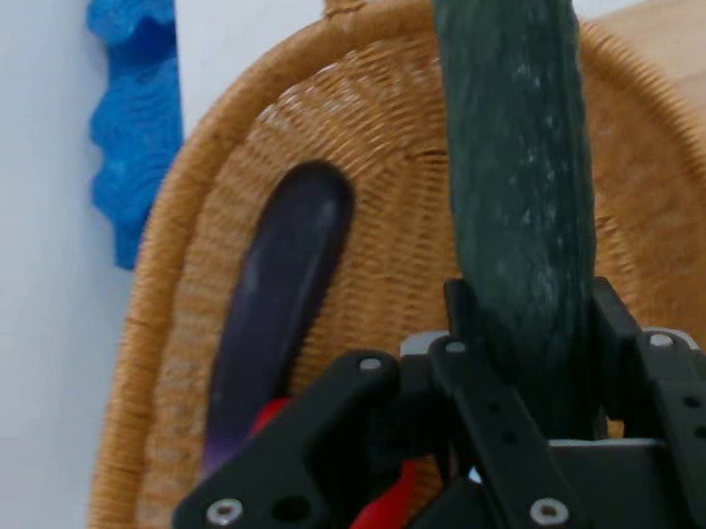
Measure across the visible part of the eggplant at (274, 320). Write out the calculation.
Physical size ≈ 3.8 cm
Edge pixels: (230, 304), (307, 333)
Size in pixels = √((307 - 230)² + (333 - 304)²) = 82 px
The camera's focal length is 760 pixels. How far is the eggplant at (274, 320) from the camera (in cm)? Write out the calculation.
Depth = focal length × physical size / size in pixels = 760 × 3.8 / 82 = 35.2 cm
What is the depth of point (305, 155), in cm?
36.5
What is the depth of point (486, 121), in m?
0.16
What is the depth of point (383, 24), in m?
0.33
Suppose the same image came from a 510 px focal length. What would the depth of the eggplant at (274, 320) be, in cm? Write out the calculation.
Depth = focal length × physical size / size in pixels = 510 × 3.8 / 82 = 23.6 cm
